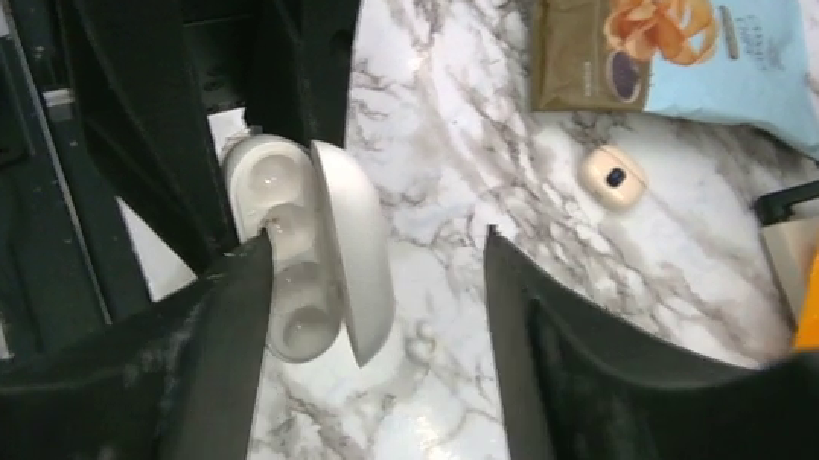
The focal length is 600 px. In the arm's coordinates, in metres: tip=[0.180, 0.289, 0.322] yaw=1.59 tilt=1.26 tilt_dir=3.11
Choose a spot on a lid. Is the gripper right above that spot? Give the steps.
Lid: at (356, 250)
Going straight down, the gripper lands at: (375, 256)
Error right in the image ≈ -0.005 m
Error up in the image ≈ 0.001 m
Image right, in the arm's axes = (cos(yaw), sin(yaw)) = (cos(1.59), sin(1.59)) = (-0.019, 1.000)
Image up, in the arm's axes = (-sin(yaw), cos(yaw)) = (-1.000, -0.019)
Move = error right * image right + error up * image up = -0.005 * (-0.019, 1.000) + 0.001 * (-1.000, -0.019) = (-0.001, -0.005) m
Target = tip + move = (0.180, 0.289) + (-0.001, -0.005) = (0.179, 0.284) m
Distance to move = sqrt((-0.001)^2 + (-0.005)^2) = 0.005 m
Lined up (within 0.02 m)? 0.005 < 0.02, so yes
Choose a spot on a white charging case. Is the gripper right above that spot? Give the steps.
White charging case: at (315, 201)
Going straight down, the gripper lands at: (375, 256)
Error right in the image ≈ -0.016 m
Error up in the image ≈ 0.016 m
Image right, in the arm's axes = (cos(yaw), sin(yaw)) = (cos(1.59), sin(1.59)) = (-0.019, 1.000)
Image up, in the arm's axes = (-sin(yaw), cos(yaw)) = (-1.000, -0.019)
Move = error right * image right + error up * image up = -0.016 * (-0.019, 1.000) + 0.016 * (-1.000, -0.019) = (-0.016, -0.016) m
Target = tip + move = (0.180, 0.289) + (-0.016, -0.016) = (0.164, 0.273) m
Distance to move = sqrt((-0.016)^2 + (-0.016)^2) = 0.023 m
Lined up (within 0.02 m)? 0.023 >= 0.02, so no
